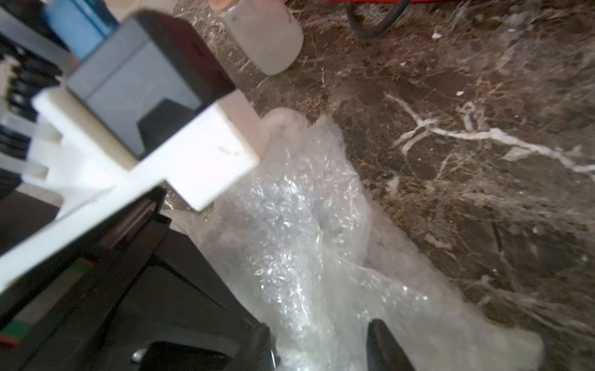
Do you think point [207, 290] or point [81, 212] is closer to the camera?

Point [81, 212]

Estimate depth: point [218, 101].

7.1 cm

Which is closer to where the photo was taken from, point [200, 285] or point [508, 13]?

Point [200, 285]

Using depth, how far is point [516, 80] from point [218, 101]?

18.9 cm

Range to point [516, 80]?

15.7 cm

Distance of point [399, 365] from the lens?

6.9 cm

